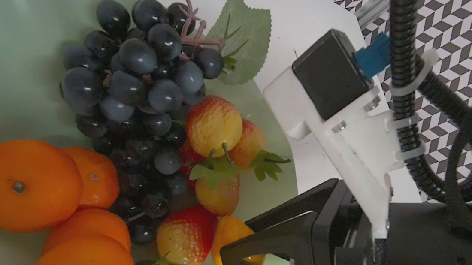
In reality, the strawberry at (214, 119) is 3.7 cm wide.
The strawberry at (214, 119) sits 19.0 cm from the camera.
